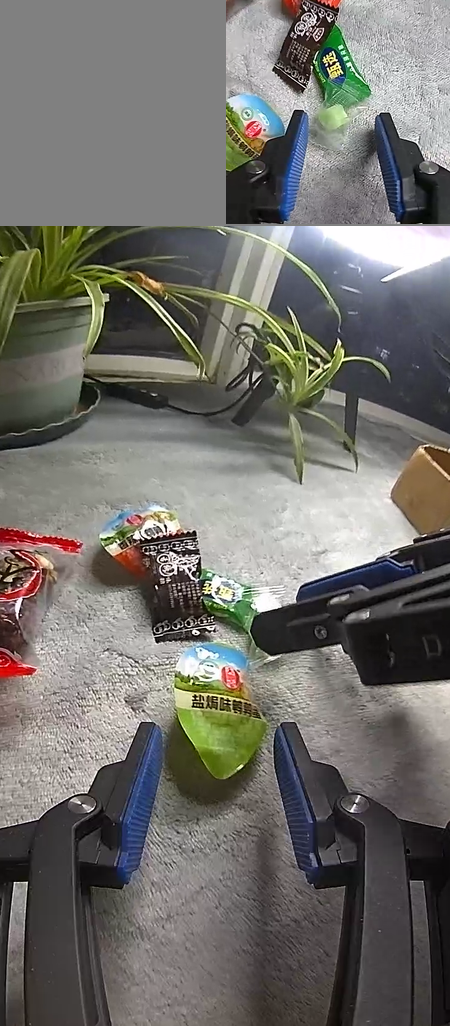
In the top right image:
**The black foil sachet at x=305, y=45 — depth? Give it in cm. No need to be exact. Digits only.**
14

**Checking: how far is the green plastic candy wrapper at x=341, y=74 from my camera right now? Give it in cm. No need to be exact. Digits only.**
14

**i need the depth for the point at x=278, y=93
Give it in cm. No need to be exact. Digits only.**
15

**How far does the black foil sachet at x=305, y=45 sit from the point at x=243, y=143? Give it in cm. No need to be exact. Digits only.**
6

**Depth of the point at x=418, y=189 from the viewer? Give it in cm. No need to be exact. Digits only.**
8

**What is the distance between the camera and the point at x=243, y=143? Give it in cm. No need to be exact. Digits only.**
13

